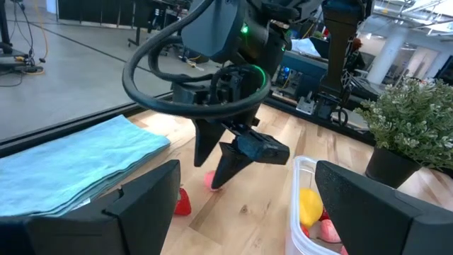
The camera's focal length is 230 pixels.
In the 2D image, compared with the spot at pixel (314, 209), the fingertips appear higher.
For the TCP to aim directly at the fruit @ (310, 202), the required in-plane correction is 97 mm to the right and 138 mm down.
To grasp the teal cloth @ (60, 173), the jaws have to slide left.
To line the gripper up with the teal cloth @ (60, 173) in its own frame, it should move 219 mm to the left and 91 mm down.
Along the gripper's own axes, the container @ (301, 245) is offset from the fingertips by 59 mm to the right, 121 mm down and 70 mm forward.
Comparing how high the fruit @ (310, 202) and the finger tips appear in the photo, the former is lower.
